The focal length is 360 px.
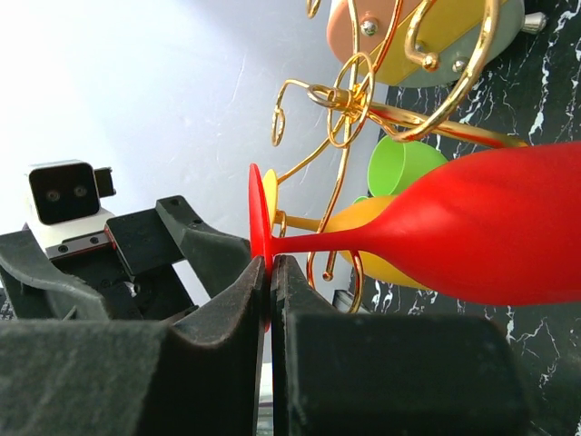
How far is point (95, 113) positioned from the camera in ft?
2.172

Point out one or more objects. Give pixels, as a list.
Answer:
- red wine glass (490, 236)
- wine glass rack (349, 100)

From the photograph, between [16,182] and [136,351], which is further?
[16,182]

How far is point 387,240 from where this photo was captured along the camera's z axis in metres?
0.162

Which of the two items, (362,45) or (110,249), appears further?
(362,45)

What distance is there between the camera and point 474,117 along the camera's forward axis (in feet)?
1.770

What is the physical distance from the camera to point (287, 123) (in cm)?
76.9

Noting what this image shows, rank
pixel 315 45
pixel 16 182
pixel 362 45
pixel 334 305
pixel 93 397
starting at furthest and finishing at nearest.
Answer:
pixel 334 305 → pixel 315 45 → pixel 16 182 → pixel 362 45 → pixel 93 397

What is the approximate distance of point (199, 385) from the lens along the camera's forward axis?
0.047m

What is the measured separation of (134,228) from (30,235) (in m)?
0.064

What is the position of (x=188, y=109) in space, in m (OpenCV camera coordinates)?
(-0.204, -0.222, 0.707)

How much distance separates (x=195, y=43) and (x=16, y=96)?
1.087ft

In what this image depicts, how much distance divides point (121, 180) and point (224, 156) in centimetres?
20.7

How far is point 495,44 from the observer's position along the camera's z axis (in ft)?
1.516

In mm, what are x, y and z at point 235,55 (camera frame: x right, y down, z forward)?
(-112, -334, 717)

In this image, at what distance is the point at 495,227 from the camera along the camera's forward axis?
0.475 ft

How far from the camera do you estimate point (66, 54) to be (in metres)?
0.634

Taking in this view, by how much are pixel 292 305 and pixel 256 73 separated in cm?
72.7
